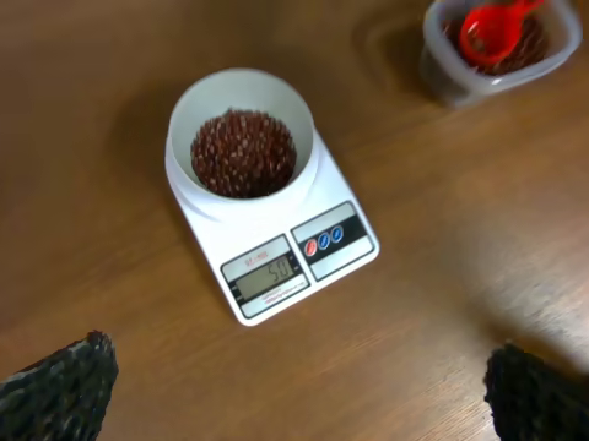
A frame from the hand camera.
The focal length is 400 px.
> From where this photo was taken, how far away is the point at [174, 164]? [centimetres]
I'd estimate 32.8 cm.
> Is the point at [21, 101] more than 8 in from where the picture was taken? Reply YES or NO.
YES
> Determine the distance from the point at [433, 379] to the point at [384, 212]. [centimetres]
Around 17.1 cm.
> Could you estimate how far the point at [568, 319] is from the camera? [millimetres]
Roughly 406 mm from the viewpoint.
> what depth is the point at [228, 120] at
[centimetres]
That's 37.3 cm.
